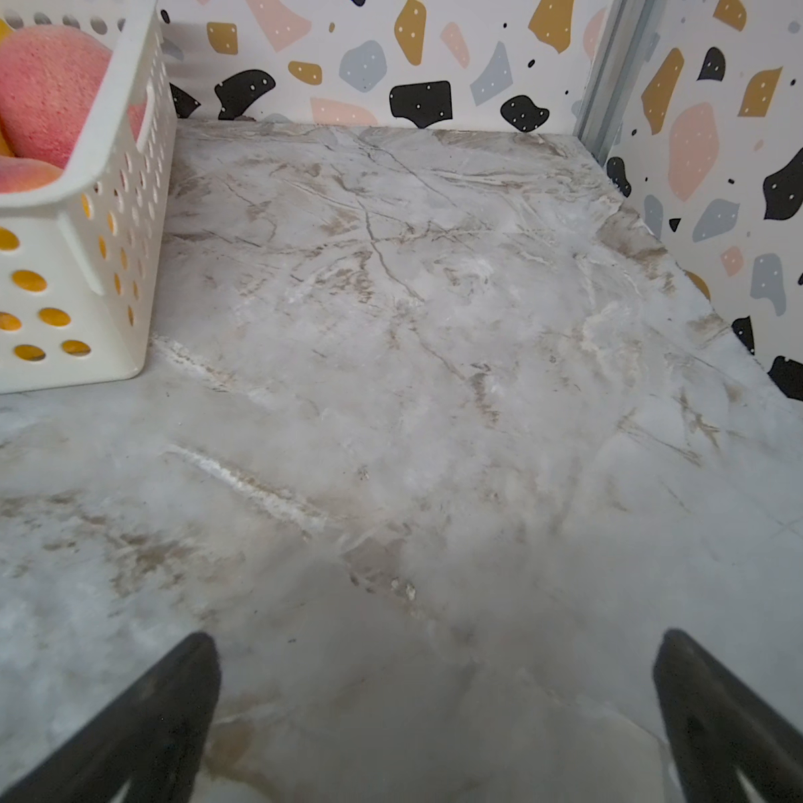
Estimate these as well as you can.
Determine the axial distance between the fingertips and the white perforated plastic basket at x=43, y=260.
Approximately 0.080 meters
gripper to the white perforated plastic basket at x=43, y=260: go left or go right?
Left
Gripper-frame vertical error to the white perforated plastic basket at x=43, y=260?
Up by 0.061 meters
